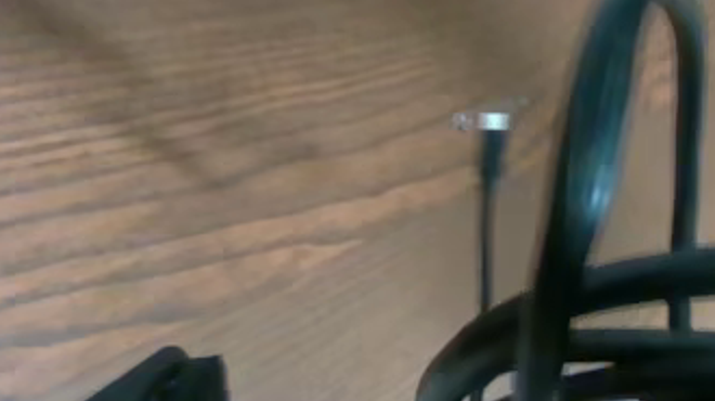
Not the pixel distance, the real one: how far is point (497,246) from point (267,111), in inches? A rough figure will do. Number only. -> 7
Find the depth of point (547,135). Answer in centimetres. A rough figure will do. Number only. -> 50
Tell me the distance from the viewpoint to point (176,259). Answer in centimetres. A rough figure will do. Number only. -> 31
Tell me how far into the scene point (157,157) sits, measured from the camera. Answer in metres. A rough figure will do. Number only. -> 0.31
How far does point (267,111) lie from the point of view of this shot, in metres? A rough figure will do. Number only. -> 0.35
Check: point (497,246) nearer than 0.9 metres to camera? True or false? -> True
